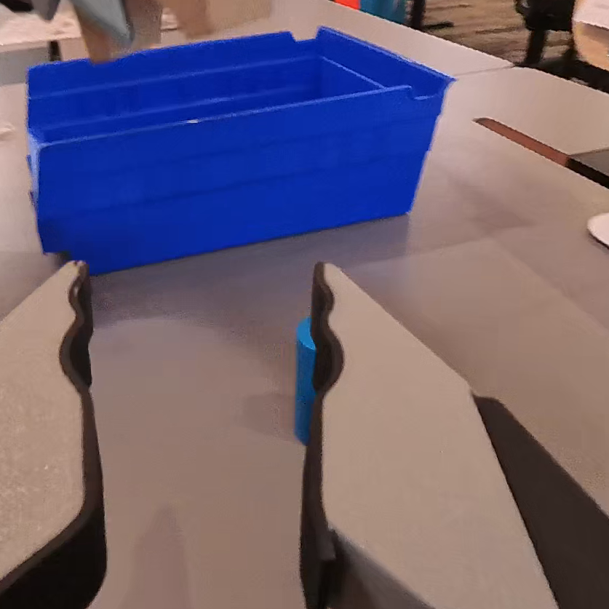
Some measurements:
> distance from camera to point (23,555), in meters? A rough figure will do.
0.06 m
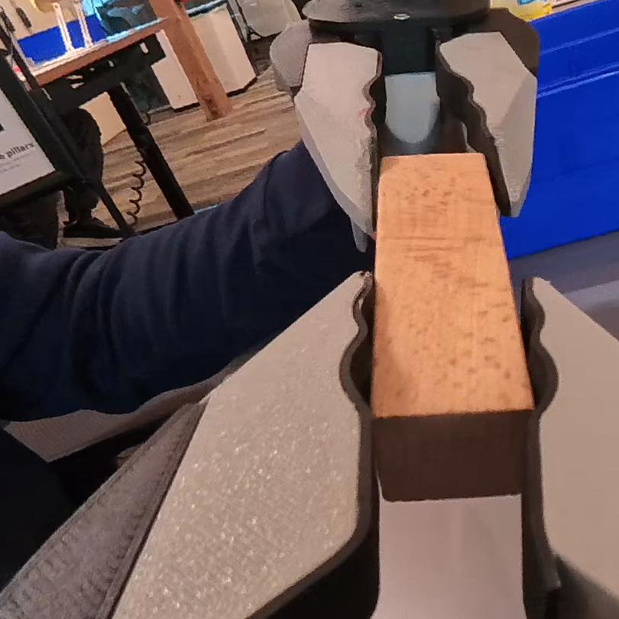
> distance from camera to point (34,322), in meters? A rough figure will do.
0.45 m
